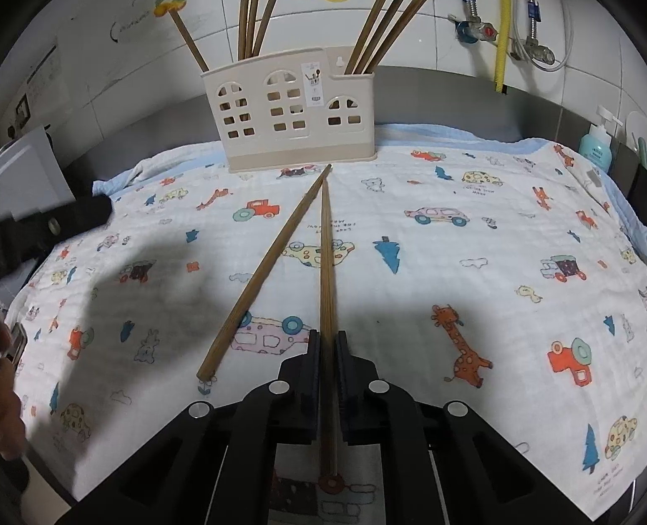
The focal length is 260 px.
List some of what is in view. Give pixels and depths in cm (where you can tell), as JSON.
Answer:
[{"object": "cream utensil holder", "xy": [290, 115], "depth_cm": 25.0}, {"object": "patterned cloth", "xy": [450, 256], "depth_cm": 16.6}, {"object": "teal soap bottle", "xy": [595, 144]}]

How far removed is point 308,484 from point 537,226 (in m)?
0.266

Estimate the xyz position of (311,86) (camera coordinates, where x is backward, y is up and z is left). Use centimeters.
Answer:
(-22.3, 18.5, 1.2)

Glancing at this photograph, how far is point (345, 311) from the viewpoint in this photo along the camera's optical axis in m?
0.143

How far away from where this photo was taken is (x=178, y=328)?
147mm

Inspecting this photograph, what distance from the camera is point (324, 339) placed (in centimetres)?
12.9

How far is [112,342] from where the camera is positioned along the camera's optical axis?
0.458 ft

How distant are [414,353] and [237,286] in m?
0.120

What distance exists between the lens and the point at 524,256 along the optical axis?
157mm

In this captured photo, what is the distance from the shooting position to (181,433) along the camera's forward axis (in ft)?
0.164

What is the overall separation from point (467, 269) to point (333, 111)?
211 mm

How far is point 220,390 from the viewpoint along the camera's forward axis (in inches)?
4.58

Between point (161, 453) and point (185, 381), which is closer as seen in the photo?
point (161, 453)

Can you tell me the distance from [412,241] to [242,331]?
0.132 metres

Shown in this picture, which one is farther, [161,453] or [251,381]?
[251,381]

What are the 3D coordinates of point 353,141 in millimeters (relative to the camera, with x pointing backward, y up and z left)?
(-273, 140, -35)

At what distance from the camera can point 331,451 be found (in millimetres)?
90
